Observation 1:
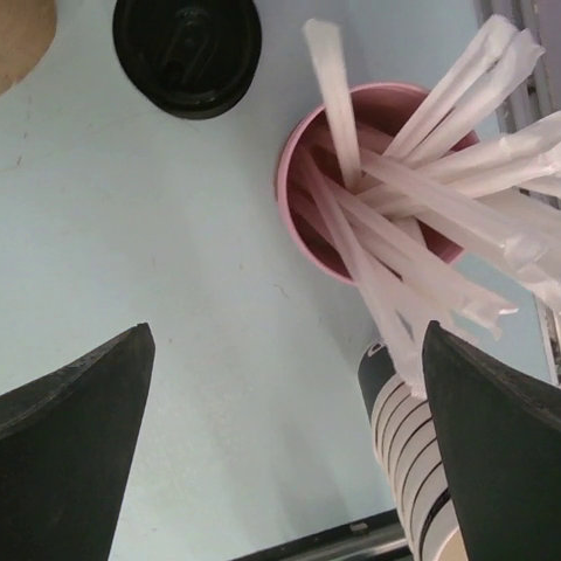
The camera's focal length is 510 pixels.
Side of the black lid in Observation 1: left.
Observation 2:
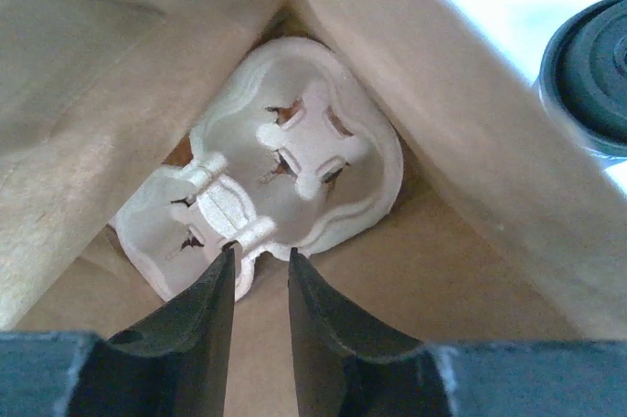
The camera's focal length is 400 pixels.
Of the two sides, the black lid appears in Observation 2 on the right.
